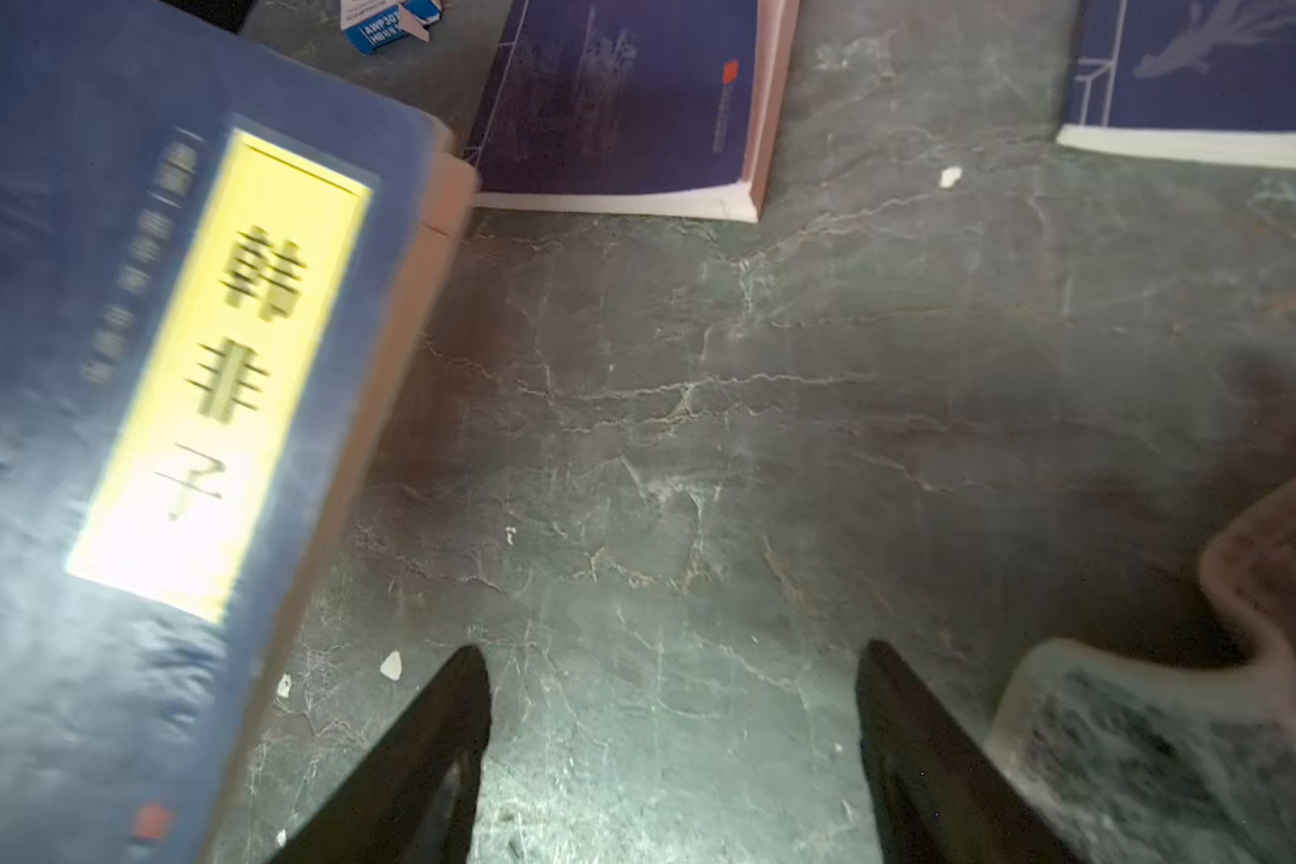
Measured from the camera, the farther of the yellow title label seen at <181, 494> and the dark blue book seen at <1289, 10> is the dark blue book.
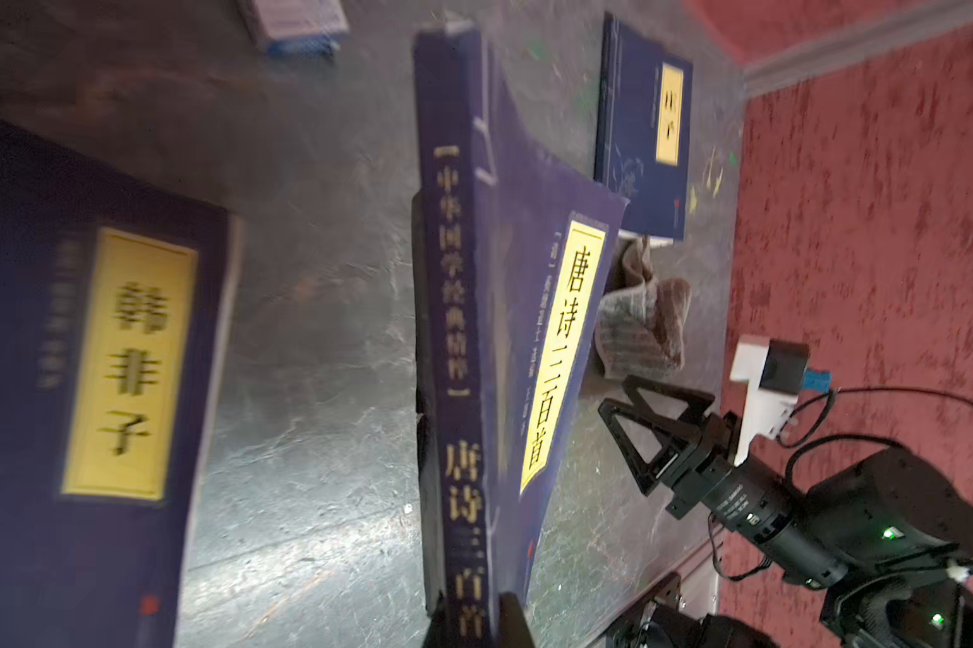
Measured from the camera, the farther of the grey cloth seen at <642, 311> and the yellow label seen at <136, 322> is the grey cloth.
